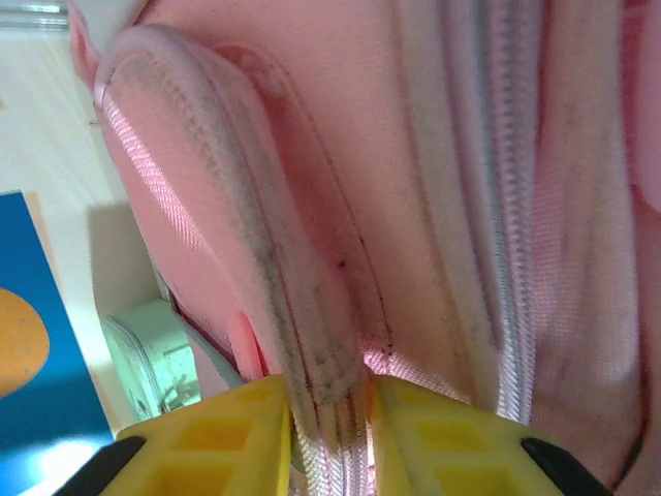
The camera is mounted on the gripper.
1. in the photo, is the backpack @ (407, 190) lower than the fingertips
no
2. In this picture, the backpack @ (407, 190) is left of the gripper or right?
right
